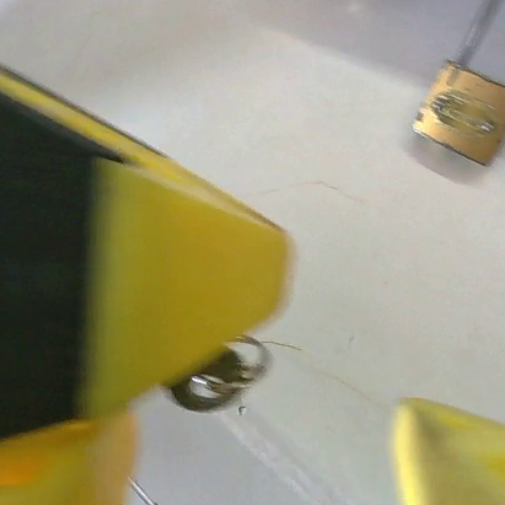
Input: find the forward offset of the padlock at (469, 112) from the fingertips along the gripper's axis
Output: 9.6 centimeters
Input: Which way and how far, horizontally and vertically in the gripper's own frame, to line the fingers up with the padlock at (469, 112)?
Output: right 6.9 centimeters, then up 4.1 centimeters
